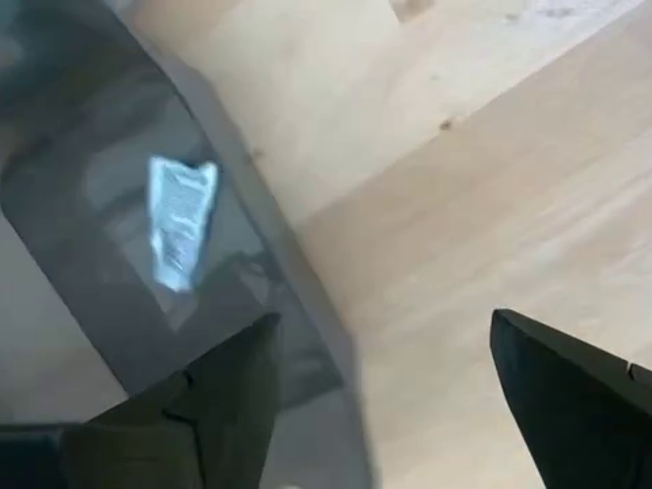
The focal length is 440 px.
I want to know how far the point at (50, 215) is from the camera. -> ~21.9 centimeters
Which has the larger depth value, the point at (614, 314) or the point at (18, 322)? -> the point at (18, 322)
What's the as-the-crow-flies distance from the point at (18, 322) to the point at (614, 314)? -> ~30.1 centimeters
